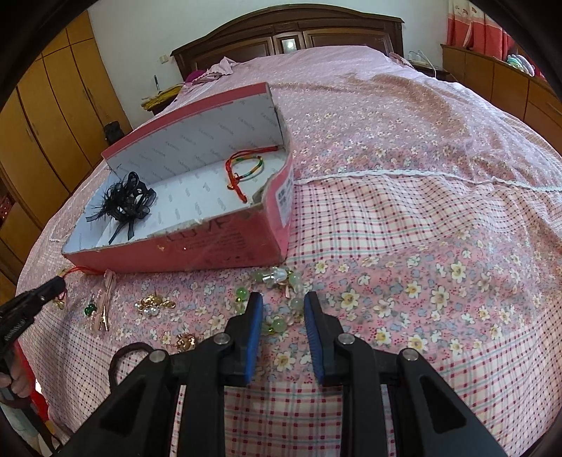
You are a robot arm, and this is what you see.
Prompt: I want to know how far the point at x=159, y=276 is from the camera.
Response: 6.3 inches

Prompt: Need the camera-distance difference: the point at x=146, y=335 minus the point at x=416, y=304.
Response: 1.4 inches

Prompt: How far into the scene is the point at x=306, y=145, counting from the camera?
Response: 9.3 inches

Prompt: Tell which is farther away: the point at x=123, y=326 or the point at x=234, y=65.
Response: the point at x=234, y=65

